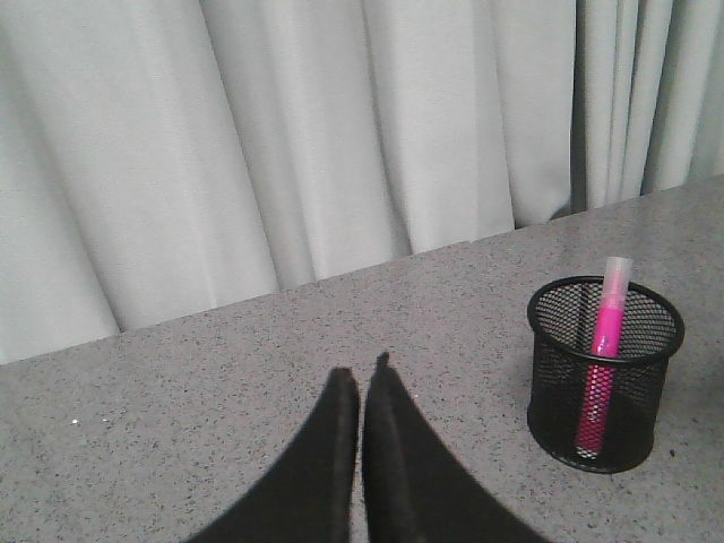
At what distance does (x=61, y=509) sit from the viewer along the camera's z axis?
377mm

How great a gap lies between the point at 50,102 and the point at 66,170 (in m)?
0.06

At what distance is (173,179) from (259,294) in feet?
0.50

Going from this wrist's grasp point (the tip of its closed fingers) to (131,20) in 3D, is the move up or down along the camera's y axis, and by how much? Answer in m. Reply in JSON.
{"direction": "up", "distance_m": 0.205}

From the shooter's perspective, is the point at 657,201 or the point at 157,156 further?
the point at 657,201

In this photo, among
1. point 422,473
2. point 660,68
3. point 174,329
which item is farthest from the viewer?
point 660,68

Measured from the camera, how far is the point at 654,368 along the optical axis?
32.3 cm

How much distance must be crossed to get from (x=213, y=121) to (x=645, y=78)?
0.50 meters

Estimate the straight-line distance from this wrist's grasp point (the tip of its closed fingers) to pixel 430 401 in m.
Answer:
0.33

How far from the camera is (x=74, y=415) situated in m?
0.46

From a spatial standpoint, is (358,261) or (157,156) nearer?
(157,156)

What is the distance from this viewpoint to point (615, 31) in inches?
23.68

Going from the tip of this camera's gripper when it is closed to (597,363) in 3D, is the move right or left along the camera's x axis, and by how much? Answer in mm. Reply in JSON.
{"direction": "right", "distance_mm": 135}

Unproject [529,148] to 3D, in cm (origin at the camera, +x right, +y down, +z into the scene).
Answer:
(19.6, -11.8, 65.8)

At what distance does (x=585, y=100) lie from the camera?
0.64m

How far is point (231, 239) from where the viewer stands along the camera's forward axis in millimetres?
537

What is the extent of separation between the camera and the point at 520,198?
27.13 inches

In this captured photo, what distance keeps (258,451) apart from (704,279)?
436 millimetres

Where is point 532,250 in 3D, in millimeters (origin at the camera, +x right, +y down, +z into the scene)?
(185, 2, 612)

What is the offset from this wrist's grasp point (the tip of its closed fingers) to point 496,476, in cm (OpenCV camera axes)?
(8.7, 11.6, 25.1)

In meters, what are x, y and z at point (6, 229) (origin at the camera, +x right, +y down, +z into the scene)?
(-0.295, -0.017, 0.467)

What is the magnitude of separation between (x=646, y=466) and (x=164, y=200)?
440 mm

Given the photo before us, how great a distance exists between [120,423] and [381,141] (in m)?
0.36

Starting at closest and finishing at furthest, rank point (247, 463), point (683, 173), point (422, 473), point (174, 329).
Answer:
point (422, 473) → point (247, 463) → point (174, 329) → point (683, 173)

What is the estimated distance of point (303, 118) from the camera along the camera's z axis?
1.657 feet

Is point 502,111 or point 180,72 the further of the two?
point 502,111

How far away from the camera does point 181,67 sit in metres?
0.44
